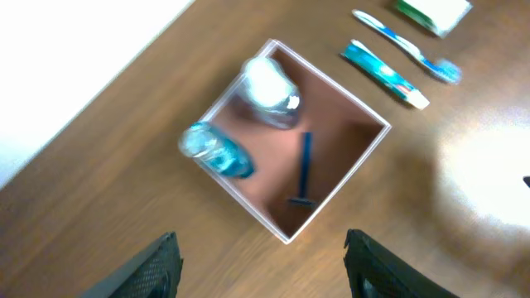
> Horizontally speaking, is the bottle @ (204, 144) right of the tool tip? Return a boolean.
false
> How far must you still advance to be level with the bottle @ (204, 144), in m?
0.173
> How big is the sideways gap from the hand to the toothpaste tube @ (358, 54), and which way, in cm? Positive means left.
-14.7
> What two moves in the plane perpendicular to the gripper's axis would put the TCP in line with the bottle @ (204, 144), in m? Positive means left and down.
[0.061, 0.042]
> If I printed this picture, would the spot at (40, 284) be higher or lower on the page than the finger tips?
lower
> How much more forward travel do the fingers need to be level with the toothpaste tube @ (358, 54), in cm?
38.1
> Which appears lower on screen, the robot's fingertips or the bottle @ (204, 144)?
the robot's fingertips
